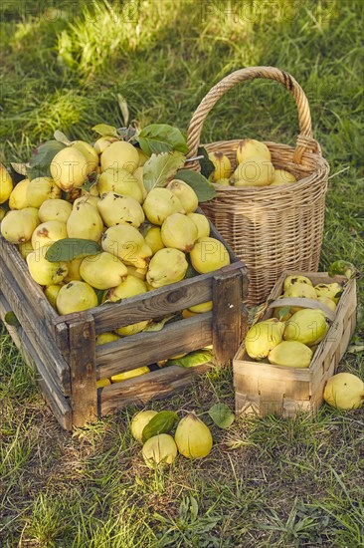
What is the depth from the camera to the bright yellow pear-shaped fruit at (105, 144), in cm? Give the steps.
Edge pixels: (97, 153), (116, 138)
True size across the view ~ 9.2 cm
Size in the image = sqrt((116 - 97)**2 + (153 - 138)**2) = 24 px
Focal length ~ 810 px
Distance = focal length * true size / size in the image = 810 * 9.2 / 24 = 310.5 cm
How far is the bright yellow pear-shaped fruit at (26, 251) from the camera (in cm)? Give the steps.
Edge pixels: (20, 243), (25, 259)
True size across the view ~ 6.0 cm
Size in the image = sqrt((25 - 20)**2 + (259 - 243)**2) = 17 px
Distance = focal length * true size / size in the image = 810 * 6.0 / 17 = 285.9 cm
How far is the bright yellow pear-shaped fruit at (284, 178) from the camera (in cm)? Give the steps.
Edge pixels: (272, 178), (295, 178)
True size across the view ~ 9.6 cm
Size in the image = 295 - 272 = 23 px
Distance = focal length * true size / size in the image = 810 * 9.6 / 23 = 338.1 cm
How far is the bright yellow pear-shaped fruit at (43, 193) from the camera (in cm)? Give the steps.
Edge pixels: (26, 192), (61, 192)
True size across the view ~ 12.3 cm
Size in the image = 61 - 26 = 35 px
Distance = focal length * true size / size in the image = 810 * 12.3 / 35 = 284.7 cm
